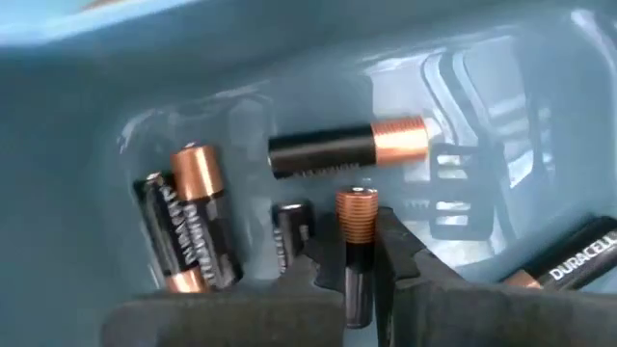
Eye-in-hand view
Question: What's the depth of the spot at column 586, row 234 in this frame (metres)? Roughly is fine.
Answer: 0.10 metres.

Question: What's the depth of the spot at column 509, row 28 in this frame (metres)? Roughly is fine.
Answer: 0.09 metres.

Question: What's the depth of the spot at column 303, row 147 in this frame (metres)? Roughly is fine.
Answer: 0.09 metres.

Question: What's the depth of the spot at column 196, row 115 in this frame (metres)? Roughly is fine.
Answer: 0.10 metres.

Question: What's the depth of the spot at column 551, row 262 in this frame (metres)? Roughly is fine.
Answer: 0.10 metres.

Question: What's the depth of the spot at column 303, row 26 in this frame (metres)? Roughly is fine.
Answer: 0.09 metres.

